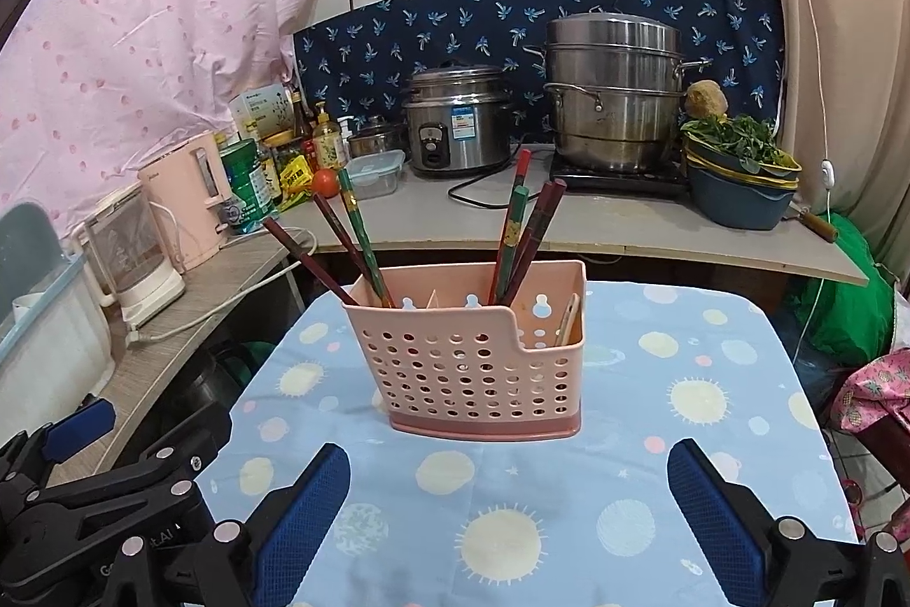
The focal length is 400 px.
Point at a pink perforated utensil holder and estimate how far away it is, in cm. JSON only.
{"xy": [462, 367], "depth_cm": 30.8}
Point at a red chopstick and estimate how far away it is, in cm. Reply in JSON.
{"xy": [272, 224], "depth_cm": 22.7}
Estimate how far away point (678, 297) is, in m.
0.513
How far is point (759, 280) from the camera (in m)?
0.651
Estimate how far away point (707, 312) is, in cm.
48.5
